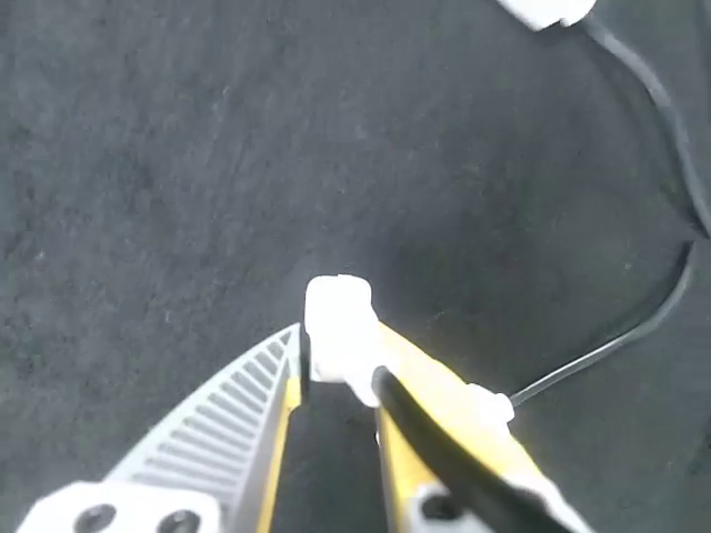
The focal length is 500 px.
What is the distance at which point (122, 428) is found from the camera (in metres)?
0.179

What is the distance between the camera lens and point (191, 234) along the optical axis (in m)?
0.182

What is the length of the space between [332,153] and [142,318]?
0.303 ft

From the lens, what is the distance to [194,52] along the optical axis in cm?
17.9

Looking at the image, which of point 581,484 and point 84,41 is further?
point 581,484

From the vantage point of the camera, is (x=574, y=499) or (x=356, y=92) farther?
(x=574, y=499)

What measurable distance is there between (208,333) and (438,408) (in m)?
0.111

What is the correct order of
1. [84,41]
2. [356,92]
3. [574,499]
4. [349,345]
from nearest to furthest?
[349,345] < [84,41] < [356,92] < [574,499]

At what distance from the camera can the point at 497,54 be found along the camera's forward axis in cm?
21.1

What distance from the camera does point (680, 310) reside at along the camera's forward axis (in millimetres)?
245

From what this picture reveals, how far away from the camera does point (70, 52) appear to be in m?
0.169

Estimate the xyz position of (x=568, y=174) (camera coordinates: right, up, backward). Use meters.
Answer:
(0.099, 0.038, -0.224)

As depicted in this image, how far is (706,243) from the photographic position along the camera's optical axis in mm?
248

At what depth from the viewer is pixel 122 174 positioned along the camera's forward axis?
0.175 meters

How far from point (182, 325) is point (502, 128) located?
15.2 cm

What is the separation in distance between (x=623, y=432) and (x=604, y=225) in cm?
9.8

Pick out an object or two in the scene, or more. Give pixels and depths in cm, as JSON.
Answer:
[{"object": "white plug", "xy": [339, 317], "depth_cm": 12.6}]

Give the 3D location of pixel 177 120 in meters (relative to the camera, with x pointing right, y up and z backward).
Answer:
(-0.059, 0.049, -0.179)
